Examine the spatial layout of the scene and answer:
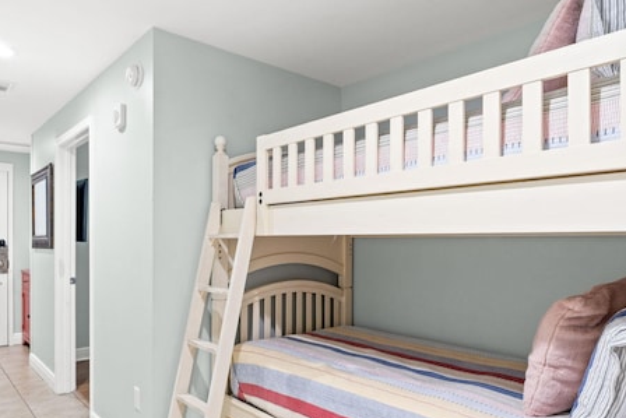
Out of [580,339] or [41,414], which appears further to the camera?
[41,414]

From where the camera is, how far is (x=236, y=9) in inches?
89.3

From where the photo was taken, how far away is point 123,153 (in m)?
2.69

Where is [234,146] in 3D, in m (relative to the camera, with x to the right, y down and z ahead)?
(-0.47, -0.37, 2.74)

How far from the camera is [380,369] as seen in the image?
1.98 m

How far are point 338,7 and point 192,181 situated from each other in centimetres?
115

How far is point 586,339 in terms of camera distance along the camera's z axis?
1437 millimetres

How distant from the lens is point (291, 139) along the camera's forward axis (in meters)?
2.10

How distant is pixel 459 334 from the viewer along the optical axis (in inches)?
103

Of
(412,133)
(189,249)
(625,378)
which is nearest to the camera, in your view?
(625,378)

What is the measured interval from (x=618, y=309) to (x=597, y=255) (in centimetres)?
63

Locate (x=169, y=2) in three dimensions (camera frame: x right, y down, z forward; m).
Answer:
(-0.67, -0.96, 2.18)

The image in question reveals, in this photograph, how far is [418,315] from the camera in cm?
282

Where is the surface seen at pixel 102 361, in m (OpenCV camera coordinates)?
(-1.35, 0.98, 2.90)

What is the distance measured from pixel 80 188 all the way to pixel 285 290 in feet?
10.1

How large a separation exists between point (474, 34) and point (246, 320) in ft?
6.62

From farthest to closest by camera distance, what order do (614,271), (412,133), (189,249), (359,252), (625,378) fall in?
(359,252)
(189,249)
(614,271)
(412,133)
(625,378)

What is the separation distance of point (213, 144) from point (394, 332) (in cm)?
160

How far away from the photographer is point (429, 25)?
2.47m

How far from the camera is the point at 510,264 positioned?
243 centimetres

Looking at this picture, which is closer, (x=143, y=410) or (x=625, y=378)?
(x=625, y=378)

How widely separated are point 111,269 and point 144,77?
3.81ft

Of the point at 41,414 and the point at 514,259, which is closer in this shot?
the point at 514,259
